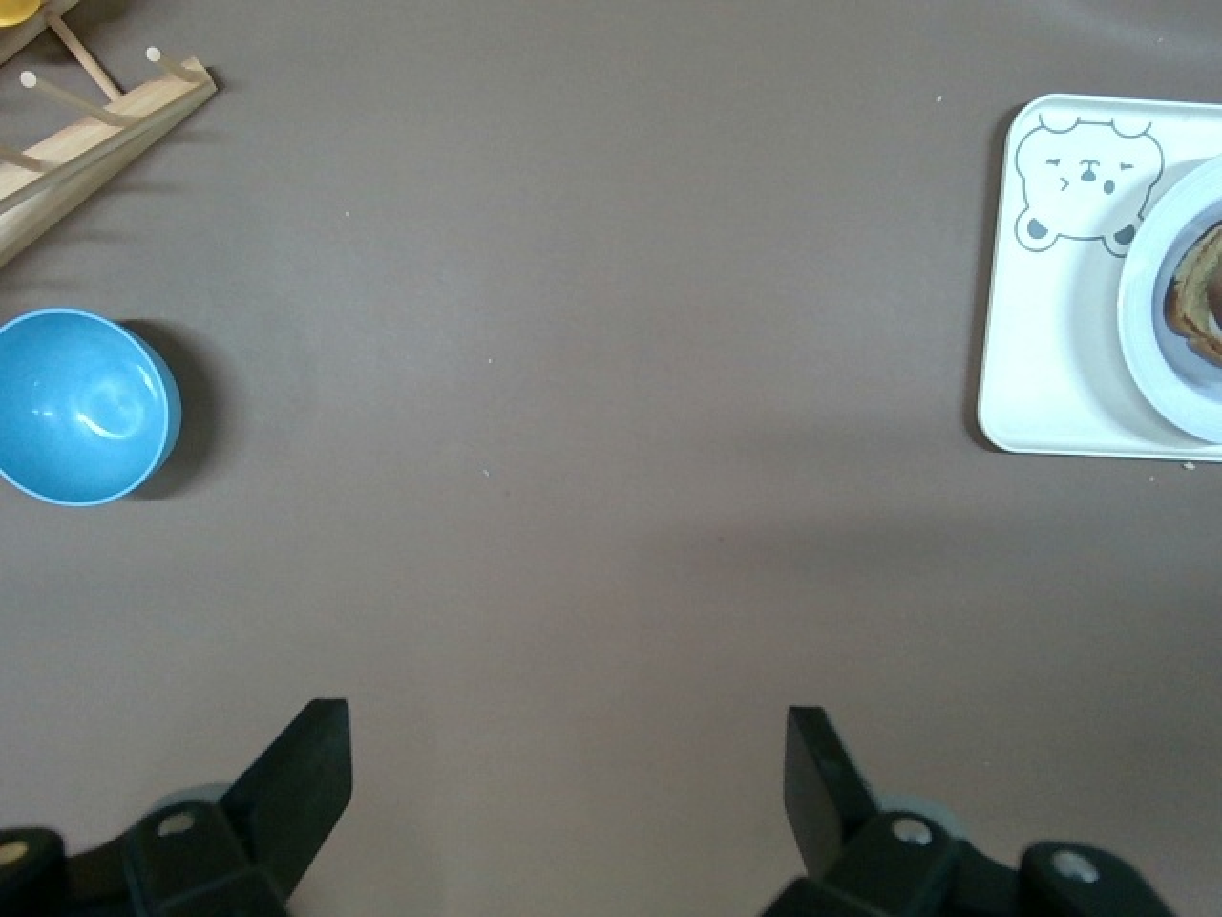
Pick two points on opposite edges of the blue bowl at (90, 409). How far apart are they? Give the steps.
Real size ~ 13.4 cm
Edge pixels: (90, 314), (90, 505)
Size in the image = 505 - 314 = 191 px
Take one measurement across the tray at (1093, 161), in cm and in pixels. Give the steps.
Real size ~ 27.1 cm
Edge pixels: (1098, 456), (1115, 97)
Size in the image = sqrt((1115 - 1098)**2 + (456 - 97)**2) = 359 px
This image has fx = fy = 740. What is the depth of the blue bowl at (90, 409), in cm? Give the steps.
Depth = focal length * real size / size in the image = 740 * 13.4 / 191 = 51.9 cm
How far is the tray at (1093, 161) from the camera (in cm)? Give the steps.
Depth = focal length * real size / size in the image = 740 * 27.1 / 359 = 55.9 cm
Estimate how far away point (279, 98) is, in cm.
53.2
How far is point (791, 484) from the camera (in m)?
0.581
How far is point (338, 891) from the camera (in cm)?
60.9
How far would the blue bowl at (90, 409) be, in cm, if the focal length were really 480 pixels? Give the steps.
Depth = focal length * real size / size in the image = 480 * 13.4 / 191 = 33.7 cm
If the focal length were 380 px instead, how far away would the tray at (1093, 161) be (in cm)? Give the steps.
Depth = focal length * real size / size in the image = 380 * 27.1 / 359 = 28.7 cm
